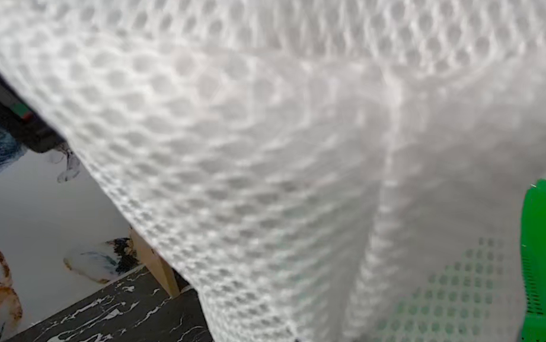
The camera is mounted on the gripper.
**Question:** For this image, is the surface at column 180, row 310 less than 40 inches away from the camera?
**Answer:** yes

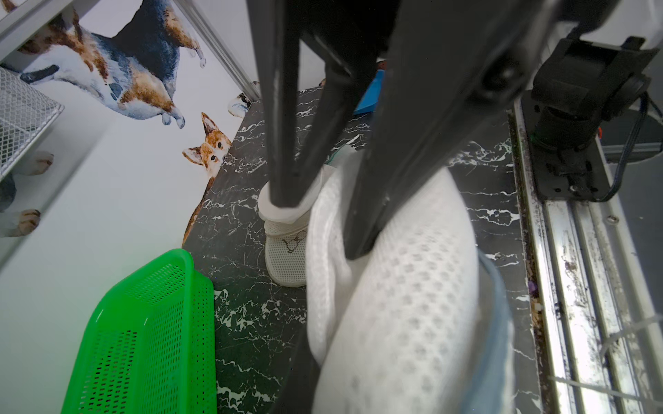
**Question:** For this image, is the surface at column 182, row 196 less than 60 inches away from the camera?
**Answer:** yes

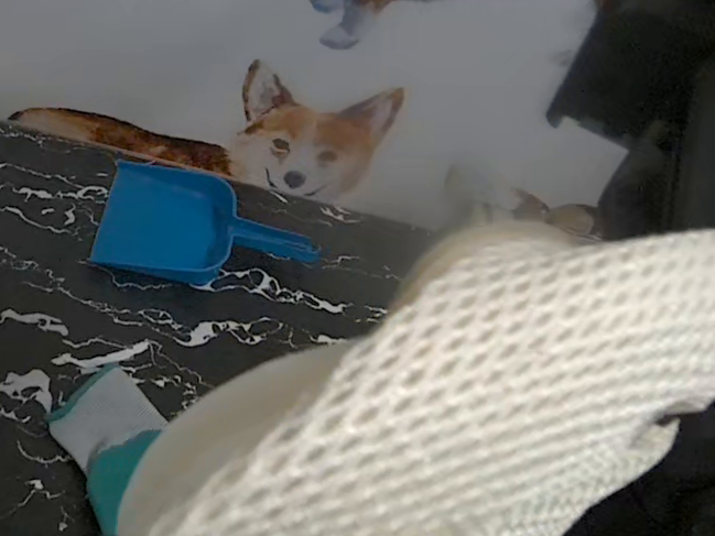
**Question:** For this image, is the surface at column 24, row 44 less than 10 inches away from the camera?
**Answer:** no

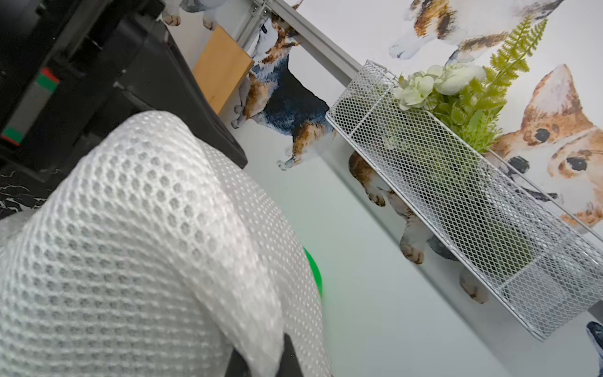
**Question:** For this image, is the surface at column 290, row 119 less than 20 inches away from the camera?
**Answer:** no

